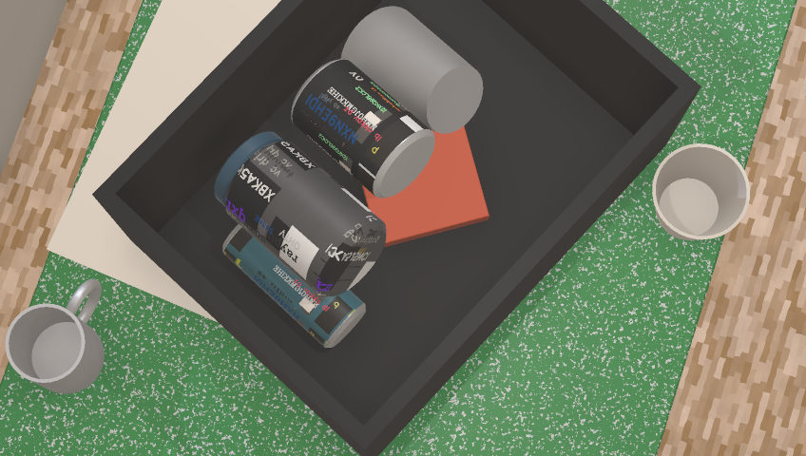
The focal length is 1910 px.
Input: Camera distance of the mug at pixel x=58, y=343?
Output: 1.73 m.
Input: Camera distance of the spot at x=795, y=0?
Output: 1.79 m.
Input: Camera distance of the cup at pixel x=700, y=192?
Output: 1.75 m.
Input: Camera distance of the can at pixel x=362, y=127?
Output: 1.61 m.
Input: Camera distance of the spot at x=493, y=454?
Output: 1.71 m.
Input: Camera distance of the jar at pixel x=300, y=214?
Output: 1.61 m.
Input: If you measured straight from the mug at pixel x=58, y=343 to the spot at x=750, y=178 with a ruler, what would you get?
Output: 1.24 m.
